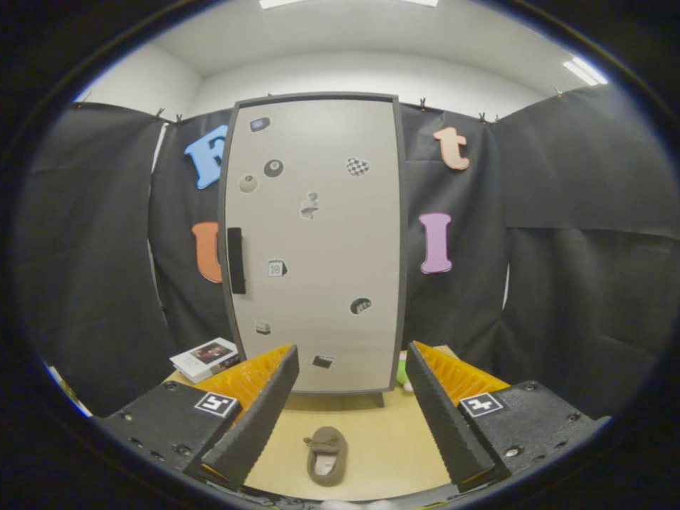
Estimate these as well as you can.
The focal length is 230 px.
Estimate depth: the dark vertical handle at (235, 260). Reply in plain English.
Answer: Looks like 0.434 m.
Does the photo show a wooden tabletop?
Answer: Yep.
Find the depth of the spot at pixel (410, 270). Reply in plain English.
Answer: Roughly 1.108 m.
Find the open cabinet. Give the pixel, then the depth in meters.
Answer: The camera can't see the open cabinet from here.
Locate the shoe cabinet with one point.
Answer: (321, 240)
